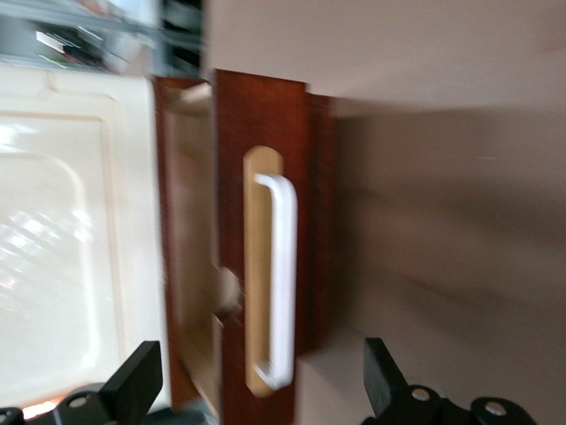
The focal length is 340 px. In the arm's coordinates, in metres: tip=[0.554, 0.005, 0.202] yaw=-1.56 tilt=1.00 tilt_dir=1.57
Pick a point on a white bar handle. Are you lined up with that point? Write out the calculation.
White bar handle: pixel (280, 274)
Where the gripper would land if lowered straight down: (480, 258)
Offset right in the picture ≈ -0.075 m
Offset up in the picture ≈ -0.006 m
Picture right, in the arm's axes = (cos(yaw), sin(yaw)) = (cos(-1.56), sin(-1.56)) = (0.011, -1.000)
Picture up, in the arm's axes = (-sin(yaw), cos(yaw)) = (1.000, 0.011)
Move = offset right × picture right + offset up × picture up = -0.075 × (0.011, -1.000) + (-0.006) × (1.000, 0.011) = (-0.007, 0.075) m
Target = tip + move = (0.554, 0.005) + (-0.007, 0.075) = (0.547, 0.080) m
Length of the move = √((-0.007)² + 0.075²) = 0.075 m
Lined up (within 0.02 m)? 0.075 ≥ 0.02, so no
